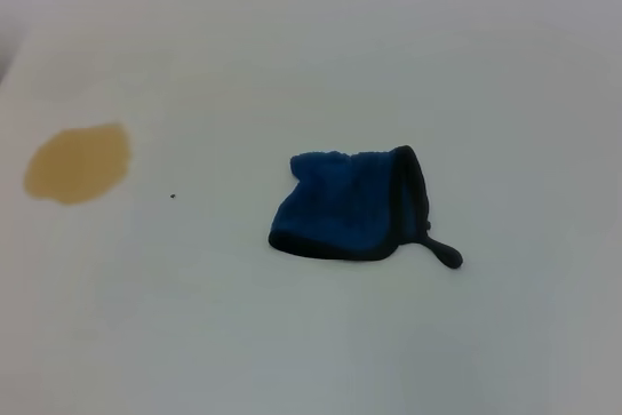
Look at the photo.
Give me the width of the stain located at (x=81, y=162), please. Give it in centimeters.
The stain located at (x=81, y=162) has a width of 8.8 cm.
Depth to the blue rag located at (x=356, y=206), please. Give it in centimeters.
The camera's distance to the blue rag located at (x=356, y=206) comes out to 58.0 cm.
